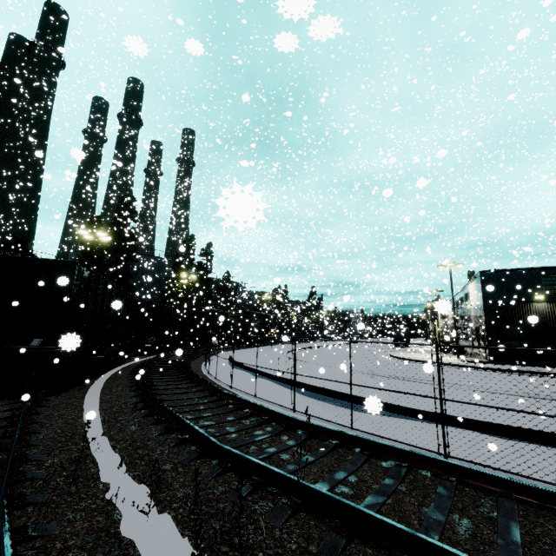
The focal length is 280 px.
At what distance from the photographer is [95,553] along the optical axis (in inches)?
108

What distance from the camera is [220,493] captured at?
12.3 feet

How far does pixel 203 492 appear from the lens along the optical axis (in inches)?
149

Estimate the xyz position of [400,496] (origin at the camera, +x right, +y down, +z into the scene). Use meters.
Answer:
(1.68, 2.99, 3.80)

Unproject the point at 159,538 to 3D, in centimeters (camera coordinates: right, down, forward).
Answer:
(-130, 286, 305)

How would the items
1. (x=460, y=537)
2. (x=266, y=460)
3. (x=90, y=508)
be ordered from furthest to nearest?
(x=266, y=460)
(x=90, y=508)
(x=460, y=537)

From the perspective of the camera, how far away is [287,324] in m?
51.9

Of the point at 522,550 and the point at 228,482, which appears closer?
the point at 522,550

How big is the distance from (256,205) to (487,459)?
276 inches

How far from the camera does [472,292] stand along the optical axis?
28844 mm

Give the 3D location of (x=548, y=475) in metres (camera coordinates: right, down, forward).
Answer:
(4.27, 3.12, 4.39)

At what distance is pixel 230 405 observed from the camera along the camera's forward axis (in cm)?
813

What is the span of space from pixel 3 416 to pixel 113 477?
4.41 meters

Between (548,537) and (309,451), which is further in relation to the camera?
(309,451)

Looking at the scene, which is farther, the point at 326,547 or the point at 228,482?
the point at 228,482

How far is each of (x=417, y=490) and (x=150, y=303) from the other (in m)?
23.7

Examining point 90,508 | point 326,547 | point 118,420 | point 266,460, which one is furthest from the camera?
point 118,420

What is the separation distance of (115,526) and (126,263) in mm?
39970

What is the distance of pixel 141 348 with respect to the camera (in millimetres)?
23047

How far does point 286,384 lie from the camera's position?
1409 cm

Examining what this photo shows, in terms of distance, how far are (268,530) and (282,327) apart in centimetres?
4709

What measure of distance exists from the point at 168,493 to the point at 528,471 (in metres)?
5.99

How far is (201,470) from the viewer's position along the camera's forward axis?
432 centimetres
